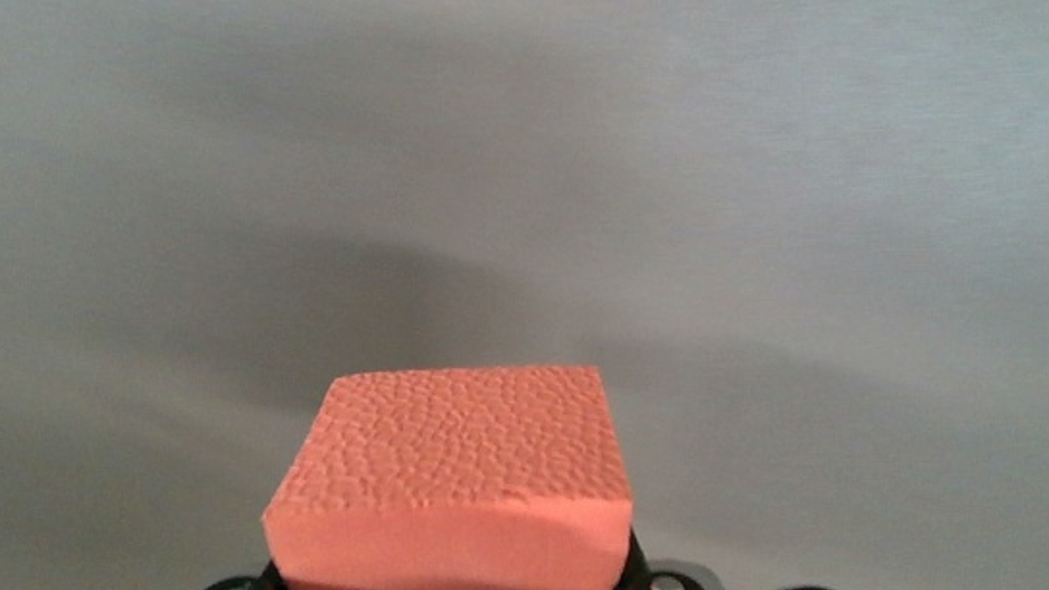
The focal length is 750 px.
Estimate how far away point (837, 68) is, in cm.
24.1
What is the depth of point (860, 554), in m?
0.28
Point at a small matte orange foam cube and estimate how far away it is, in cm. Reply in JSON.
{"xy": [450, 513], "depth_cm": 11.9}
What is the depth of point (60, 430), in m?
0.30
